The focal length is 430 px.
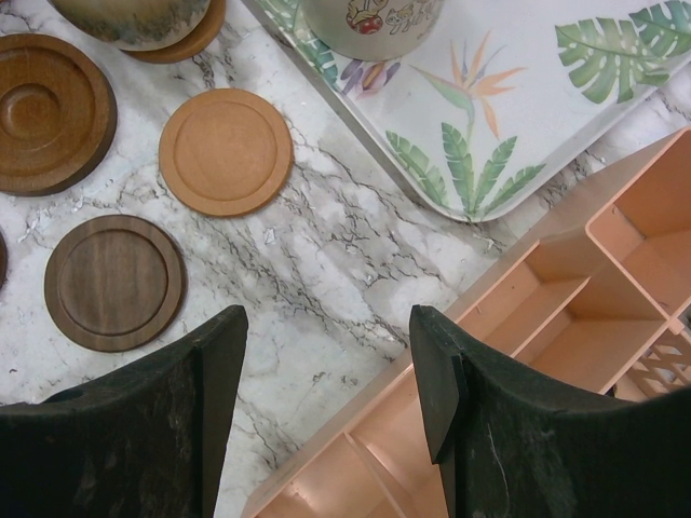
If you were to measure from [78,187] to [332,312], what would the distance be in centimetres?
19.1

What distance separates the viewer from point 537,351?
27.9 centimetres

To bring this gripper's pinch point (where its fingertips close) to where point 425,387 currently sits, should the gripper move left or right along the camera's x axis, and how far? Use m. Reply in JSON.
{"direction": "right", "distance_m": 0.030}

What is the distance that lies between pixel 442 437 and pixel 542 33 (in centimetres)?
31.6

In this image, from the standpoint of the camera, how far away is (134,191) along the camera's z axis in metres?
0.286

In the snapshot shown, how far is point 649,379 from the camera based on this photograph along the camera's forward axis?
0.266 meters

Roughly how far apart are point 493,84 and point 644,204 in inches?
5.13

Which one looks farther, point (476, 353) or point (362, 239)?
point (362, 239)

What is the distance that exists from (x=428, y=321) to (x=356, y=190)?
0.184 metres

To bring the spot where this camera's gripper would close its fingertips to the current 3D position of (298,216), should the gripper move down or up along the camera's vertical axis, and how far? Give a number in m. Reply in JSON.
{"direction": "up", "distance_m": 0.049}

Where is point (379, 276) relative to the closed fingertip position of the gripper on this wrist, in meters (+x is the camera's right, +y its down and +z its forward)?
(0.028, -0.008, 0.140)

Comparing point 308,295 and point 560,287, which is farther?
point 308,295

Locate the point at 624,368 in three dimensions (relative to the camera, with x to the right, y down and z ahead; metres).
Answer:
(0.134, 0.052, 0.203)

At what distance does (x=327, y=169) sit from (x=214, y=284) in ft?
0.359

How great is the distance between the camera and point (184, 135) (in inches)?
11.25

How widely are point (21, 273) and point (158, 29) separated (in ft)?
0.591

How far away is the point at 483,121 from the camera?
0.984 ft

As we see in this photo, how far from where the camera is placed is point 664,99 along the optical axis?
315 mm

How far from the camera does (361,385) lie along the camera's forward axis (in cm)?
28.1

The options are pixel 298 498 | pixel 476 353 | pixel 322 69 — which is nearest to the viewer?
pixel 476 353

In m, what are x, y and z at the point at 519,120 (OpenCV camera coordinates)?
(0.123, -0.100, 0.302)

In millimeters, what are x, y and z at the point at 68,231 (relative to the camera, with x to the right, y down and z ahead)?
(-186, -20, 281)

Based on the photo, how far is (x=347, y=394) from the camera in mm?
280

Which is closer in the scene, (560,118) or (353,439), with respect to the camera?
(353,439)

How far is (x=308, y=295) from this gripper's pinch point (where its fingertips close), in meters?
0.138

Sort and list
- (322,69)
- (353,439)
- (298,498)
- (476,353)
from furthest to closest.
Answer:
1. (322,69)
2. (298,498)
3. (353,439)
4. (476,353)

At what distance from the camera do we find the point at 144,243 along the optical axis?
277 mm
